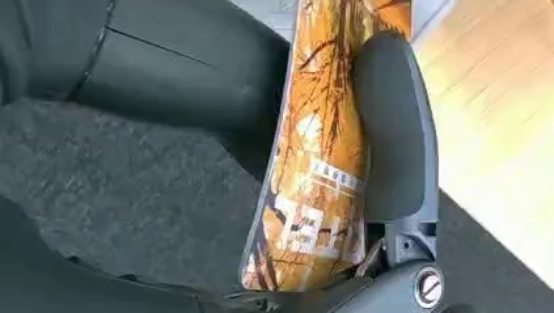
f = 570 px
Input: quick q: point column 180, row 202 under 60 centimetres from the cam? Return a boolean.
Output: False
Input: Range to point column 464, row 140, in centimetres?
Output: Looks like 30.4 centimetres.
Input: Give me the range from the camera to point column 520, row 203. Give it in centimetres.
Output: Looks like 34.2 centimetres.
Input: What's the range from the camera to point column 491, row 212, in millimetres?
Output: Point column 491, row 212 sits about 343 millimetres away.
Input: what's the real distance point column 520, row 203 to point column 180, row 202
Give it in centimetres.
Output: That's roughly 100.3 centimetres.
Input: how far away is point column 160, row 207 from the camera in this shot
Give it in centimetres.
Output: Roughly 127.7 centimetres.
